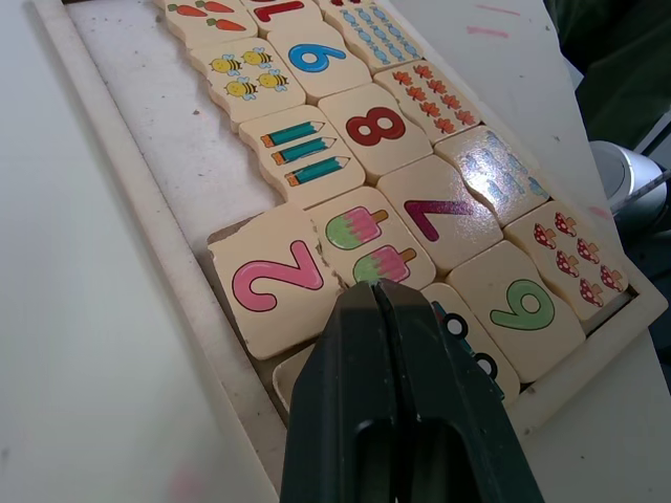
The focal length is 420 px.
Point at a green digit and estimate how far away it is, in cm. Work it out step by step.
Location: (518, 320)
Edges: (506, 297), (546, 326)
Span in pixels = √((546 − 506)² + (326 − 297)²) = 49 px
Physical span ≈ 1.3 cm
Depth = focal length × physical span / span in pixels = 420 × 1.3 / 49 = 11.1 cm
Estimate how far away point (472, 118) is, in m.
0.15
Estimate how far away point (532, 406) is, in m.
0.10
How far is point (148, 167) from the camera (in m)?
0.12
